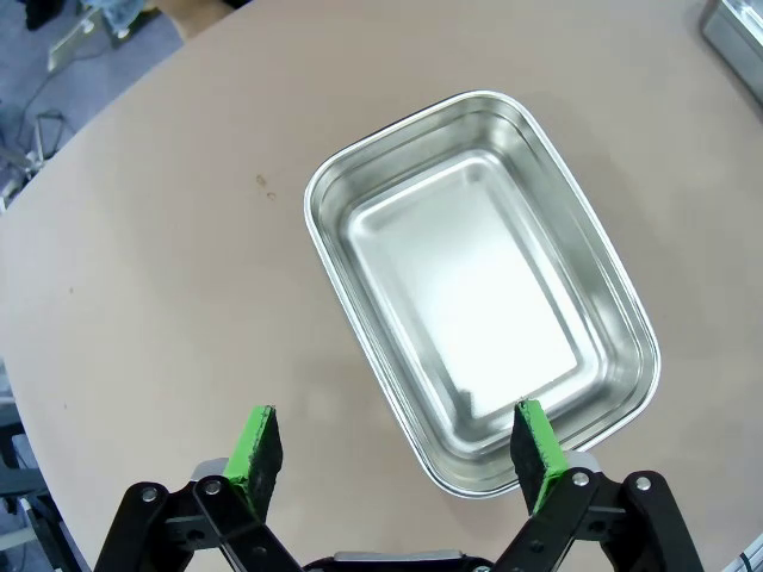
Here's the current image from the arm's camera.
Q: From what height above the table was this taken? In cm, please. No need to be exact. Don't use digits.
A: Twenty-five centimetres.
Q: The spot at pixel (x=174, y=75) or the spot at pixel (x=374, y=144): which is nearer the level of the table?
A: The spot at pixel (x=174, y=75).
